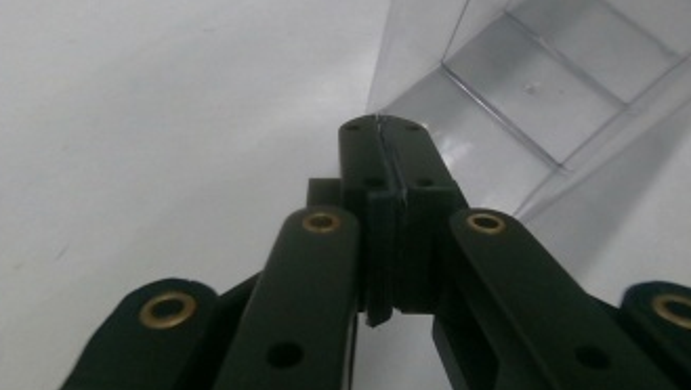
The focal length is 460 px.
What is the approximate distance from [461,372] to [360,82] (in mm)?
106

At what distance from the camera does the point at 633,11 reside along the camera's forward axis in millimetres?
189

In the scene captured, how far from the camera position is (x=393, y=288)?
0.290 feet

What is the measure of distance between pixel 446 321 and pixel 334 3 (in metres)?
0.130

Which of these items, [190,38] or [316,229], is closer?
[316,229]

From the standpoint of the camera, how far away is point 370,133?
0.370 ft

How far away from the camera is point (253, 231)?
0.130 metres

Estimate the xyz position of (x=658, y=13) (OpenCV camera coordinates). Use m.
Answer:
(0.131, -0.076, 0.190)

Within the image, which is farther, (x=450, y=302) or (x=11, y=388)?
(x=11, y=388)

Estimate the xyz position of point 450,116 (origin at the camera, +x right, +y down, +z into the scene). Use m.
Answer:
(0.035, -0.027, 0.154)

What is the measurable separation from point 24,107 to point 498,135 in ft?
0.494

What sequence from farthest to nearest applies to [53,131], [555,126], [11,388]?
[555,126] → [53,131] → [11,388]

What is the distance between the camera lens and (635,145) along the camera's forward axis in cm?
15.8

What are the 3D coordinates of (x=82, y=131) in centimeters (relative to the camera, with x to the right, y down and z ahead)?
(-8.0, -1.9, 13.8)

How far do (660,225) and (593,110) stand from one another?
0.150 ft

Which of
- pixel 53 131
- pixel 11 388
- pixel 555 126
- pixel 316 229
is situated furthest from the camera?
pixel 555 126

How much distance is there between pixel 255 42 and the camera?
0.159 metres

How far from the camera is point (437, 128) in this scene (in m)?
0.151

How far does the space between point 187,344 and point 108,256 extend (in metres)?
0.078

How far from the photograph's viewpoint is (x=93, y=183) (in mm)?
131

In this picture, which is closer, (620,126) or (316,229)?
(316,229)

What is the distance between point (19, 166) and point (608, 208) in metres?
0.180

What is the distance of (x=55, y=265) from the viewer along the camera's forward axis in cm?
12.0
